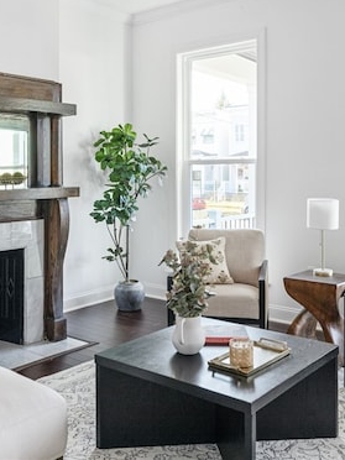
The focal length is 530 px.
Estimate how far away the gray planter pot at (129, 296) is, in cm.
505.1
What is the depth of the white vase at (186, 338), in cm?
251.6
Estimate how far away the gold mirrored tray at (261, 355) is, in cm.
243.2
